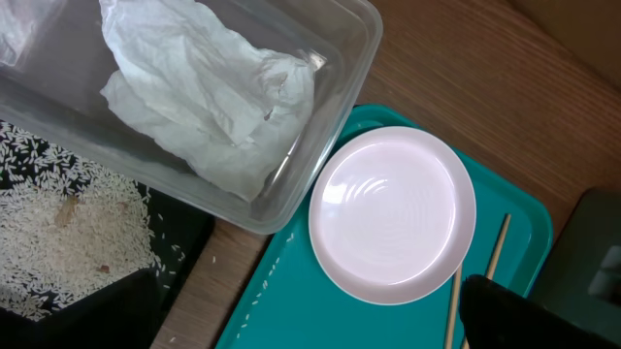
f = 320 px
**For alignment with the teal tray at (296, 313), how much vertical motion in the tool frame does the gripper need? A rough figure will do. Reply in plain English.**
21 centimeters down relative to the gripper axis.

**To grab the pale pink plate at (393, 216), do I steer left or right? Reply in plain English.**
Right, judging by the image.

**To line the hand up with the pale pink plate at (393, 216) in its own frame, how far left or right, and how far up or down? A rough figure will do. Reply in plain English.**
Move the gripper 9 centimeters right and 12 centimeters down.

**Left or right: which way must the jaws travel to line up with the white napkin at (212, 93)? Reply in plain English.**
Left, I think.

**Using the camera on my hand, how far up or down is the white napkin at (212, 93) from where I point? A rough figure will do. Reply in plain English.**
Jog 2 centimeters up.

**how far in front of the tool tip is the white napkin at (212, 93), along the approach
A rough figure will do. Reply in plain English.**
The white napkin at (212, 93) is 18 centimeters ahead.

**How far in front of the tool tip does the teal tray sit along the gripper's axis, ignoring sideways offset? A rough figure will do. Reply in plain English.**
Roughly 16 centimeters ahead of the tips.

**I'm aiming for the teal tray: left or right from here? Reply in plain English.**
left

